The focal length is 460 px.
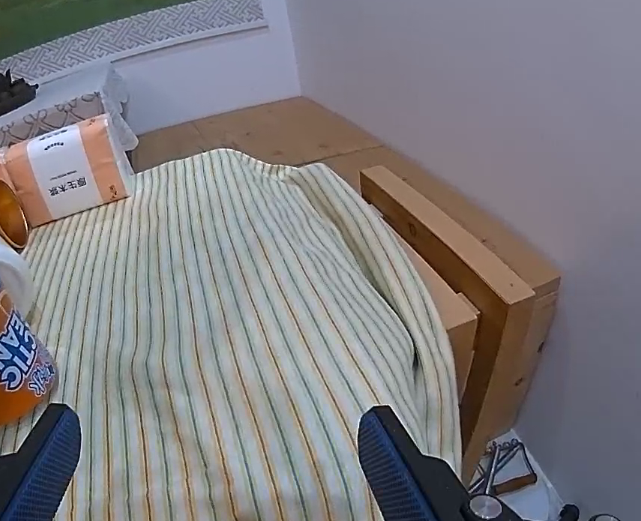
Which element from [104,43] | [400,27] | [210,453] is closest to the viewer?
[210,453]

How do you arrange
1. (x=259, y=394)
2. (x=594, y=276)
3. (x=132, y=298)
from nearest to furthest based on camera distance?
(x=259, y=394), (x=132, y=298), (x=594, y=276)

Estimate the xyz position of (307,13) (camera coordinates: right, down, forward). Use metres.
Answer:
(-0.005, -0.883, 1.492)

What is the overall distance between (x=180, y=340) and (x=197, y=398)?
0.044 m

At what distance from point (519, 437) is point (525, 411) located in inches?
3.07

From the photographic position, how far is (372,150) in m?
1.285

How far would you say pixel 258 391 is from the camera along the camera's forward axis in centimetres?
21.7

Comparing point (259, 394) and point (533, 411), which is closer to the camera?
point (259, 394)

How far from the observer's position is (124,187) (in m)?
0.427

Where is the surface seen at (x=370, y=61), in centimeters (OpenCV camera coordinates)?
(16.4, -56.2, 122.8)

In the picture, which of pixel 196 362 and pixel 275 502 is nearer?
pixel 275 502

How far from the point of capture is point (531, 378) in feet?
2.916

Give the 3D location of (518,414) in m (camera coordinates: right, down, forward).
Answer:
(0.470, 0.335, 0.954)

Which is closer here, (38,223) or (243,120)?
(38,223)

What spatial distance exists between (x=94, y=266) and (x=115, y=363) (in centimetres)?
12.5

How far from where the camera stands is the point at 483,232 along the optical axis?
903mm

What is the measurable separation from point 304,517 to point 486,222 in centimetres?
86.9

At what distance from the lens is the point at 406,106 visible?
1.136 metres

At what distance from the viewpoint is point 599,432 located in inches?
27.71

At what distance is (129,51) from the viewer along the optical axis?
1.509 meters

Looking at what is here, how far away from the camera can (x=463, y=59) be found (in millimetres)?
859

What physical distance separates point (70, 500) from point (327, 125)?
1.448 m

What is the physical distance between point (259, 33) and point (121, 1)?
548mm
